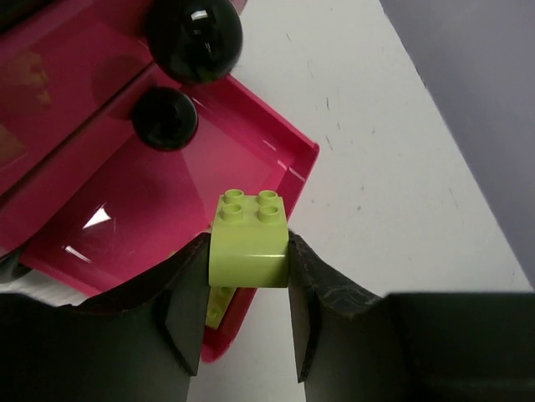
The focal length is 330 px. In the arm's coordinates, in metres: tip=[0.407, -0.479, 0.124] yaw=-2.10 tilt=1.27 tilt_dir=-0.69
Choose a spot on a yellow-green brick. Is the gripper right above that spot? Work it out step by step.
Yellow-green brick: pixel (249, 239)
Where the gripper would land: (249, 241)
Offset right in the image ≈ -0.007 m
Offset up in the image ≈ -0.003 m
Image right, in the arm's axes = (cos(yaw), sin(yaw)) = (cos(-2.10), sin(-2.10)) = (-0.505, -0.863)
Image up, in the arm's axes = (-sin(yaw), cos(yaw)) = (0.863, -0.505)
Move = offset right * image right + offset up * image up = -0.007 * (-0.505, -0.863) + (-0.003) * (0.863, -0.505) = (0.001, 0.008) m
New position = tip + move = (0.407, -0.479) + (0.001, 0.008) = (0.408, -0.471) m
Distance to move = sqrt(0.001^2 + 0.008^2) = 0.008 m
Lined up (within 0.02 m)? 0.008 < 0.02, so yes
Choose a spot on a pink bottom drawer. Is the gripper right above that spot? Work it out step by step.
Pink bottom drawer: pixel (125, 201)
Where the gripper would land: (249, 241)
Offset right in the image ≈ -0.051 m
Offset up in the image ≈ 0.042 m
Image right, in the arm's axes = (cos(yaw), sin(yaw)) = (cos(-2.10), sin(-2.10)) = (-0.505, -0.863)
Image up, in the arm's axes = (-sin(yaw), cos(yaw)) = (0.863, -0.505)
Move = offset right * image right + offset up * image up = -0.051 * (-0.505, -0.863) + 0.042 * (0.863, -0.505) = (0.062, 0.023) m
New position = tip + move = (0.407, -0.479) + (0.062, 0.023) = (0.469, -0.456) m
Distance to move = sqrt(0.062^2 + 0.023^2) = 0.066 m
Lined up (within 0.02 m)? 0.066 >= 0.02, so no
